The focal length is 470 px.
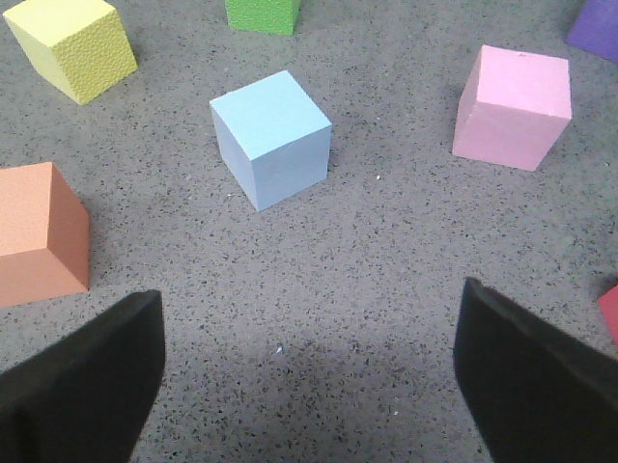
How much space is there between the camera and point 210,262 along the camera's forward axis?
1.046 ft

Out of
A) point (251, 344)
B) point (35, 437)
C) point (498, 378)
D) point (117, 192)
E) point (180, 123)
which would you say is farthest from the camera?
point (180, 123)

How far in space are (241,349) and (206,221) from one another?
0.096 meters

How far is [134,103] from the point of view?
1.295 ft

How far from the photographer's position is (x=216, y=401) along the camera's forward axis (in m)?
0.272

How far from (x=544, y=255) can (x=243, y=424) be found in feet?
0.737

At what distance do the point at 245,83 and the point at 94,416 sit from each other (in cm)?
36.2

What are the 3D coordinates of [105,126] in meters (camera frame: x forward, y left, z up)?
(0.381, 0.163, 0.067)

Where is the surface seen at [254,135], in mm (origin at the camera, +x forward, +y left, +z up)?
(300, 35, 47)

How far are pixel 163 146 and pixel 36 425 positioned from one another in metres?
0.327

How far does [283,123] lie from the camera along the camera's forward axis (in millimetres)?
305

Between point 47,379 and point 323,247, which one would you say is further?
point 323,247

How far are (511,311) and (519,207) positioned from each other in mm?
277

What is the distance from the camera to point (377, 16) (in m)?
0.461

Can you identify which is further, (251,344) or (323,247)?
(323,247)

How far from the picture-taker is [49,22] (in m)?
0.355

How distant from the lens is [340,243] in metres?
0.328

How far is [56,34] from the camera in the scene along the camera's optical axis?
34.9 cm

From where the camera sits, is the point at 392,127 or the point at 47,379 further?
the point at 392,127

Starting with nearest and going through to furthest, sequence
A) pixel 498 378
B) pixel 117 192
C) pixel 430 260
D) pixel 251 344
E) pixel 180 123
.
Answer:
pixel 498 378 → pixel 251 344 → pixel 430 260 → pixel 117 192 → pixel 180 123

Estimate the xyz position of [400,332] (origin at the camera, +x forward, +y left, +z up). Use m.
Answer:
(0.296, -0.056, -0.076)

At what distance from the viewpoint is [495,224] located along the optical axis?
1.111ft

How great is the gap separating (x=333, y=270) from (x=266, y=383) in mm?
83
